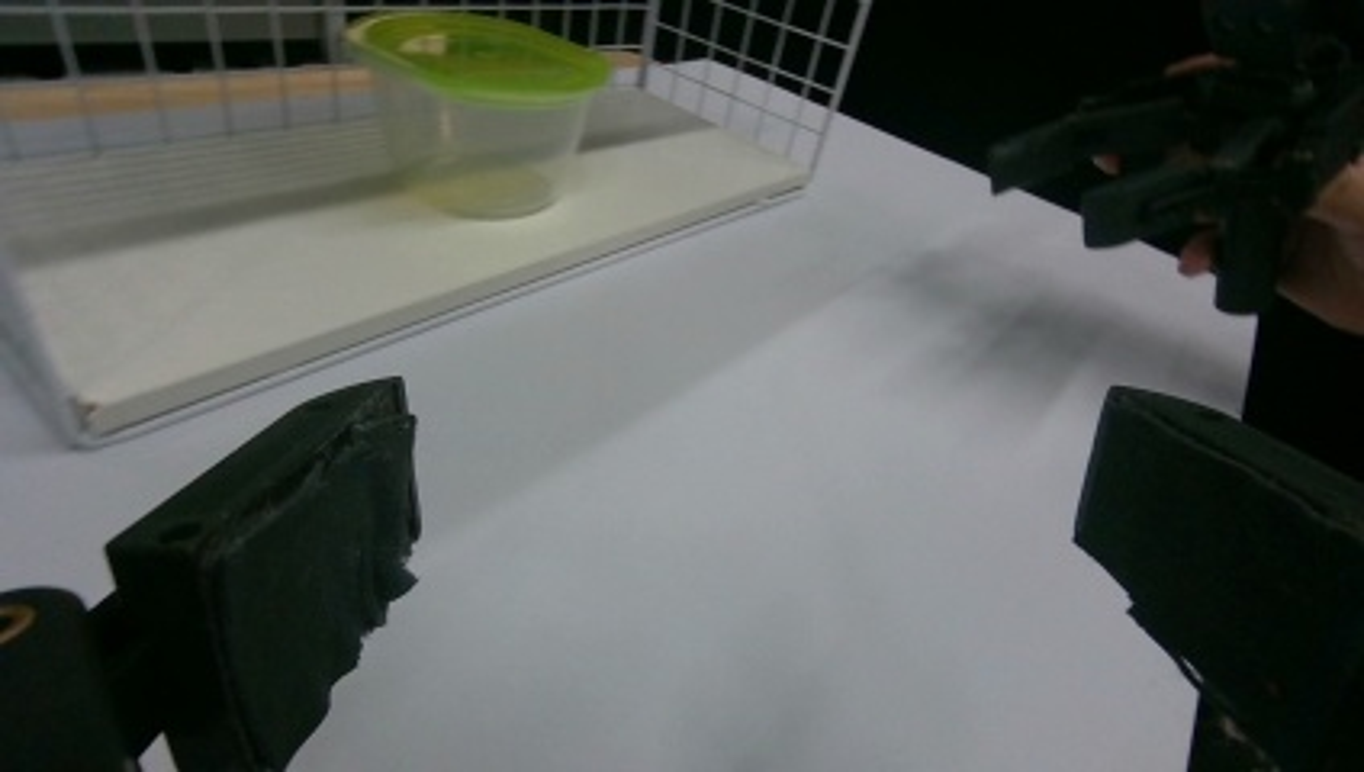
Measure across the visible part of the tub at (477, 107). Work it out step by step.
True size ≈ 8.1 cm
Edge pixels: (375, 81), (573, 147)
Size in the image = √((573 − 375)² + (147 − 81)²) = 209 px
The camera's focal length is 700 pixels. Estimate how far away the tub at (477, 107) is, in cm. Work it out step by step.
Depth = focal length × true size / size in the image = 700 × 8.1 / 209 = 27.1 cm
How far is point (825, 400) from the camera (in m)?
0.28
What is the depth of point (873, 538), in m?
0.23
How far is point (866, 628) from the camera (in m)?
0.20
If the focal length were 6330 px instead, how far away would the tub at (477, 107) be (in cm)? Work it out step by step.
Depth = focal length × true size / size in the image = 6330 × 8.1 / 209 = 245.3 cm
